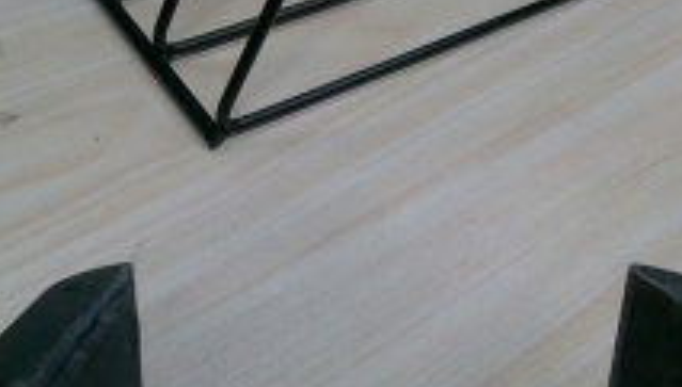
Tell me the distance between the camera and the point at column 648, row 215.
18.0 cm
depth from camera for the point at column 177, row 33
20.3 cm
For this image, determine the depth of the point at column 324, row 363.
14.4 cm
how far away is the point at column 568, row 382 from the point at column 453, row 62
10.1 cm
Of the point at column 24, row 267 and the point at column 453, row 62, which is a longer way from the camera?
the point at column 453, row 62
